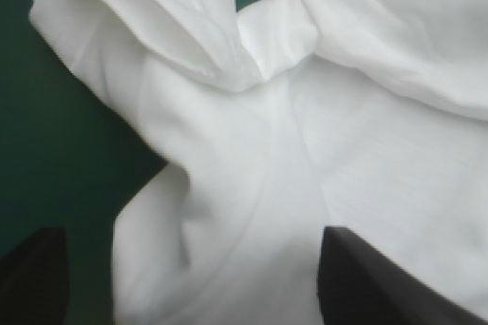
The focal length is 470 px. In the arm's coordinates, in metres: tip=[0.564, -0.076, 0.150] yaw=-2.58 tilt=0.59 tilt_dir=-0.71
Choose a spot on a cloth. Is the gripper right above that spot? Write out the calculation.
Cloth: pixel (338, 103)
Spot straight below the gripper: (215, 253)
Error right in the image ≈ 0.045 m
Error up in the image ≈ 0.054 m
Image right, in the arm's axes = (cos(yaw), sin(yaw)) = (cos(-2.58), sin(-2.58)) = (-0.846, -0.533)
Image up, in the arm's axes = (-sin(yaw), cos(yaw)) = (0.533, -0.846)
Move = error right × image right + error up × image up = 0.045 × (-0.846, -0.533) + 0.054 × (0.533, -0.846) = (-0.009, -0.070) m
Goal = tip + move = (0.564, -0.076) + (-0.009, -0.070) = (0.555, -0.146) m
Length of the move = √((-0.009)² + (-0.070)²) = 0.071 m
Lined up (within 0.02 m)? 0.071 ≥ 0.02, so no
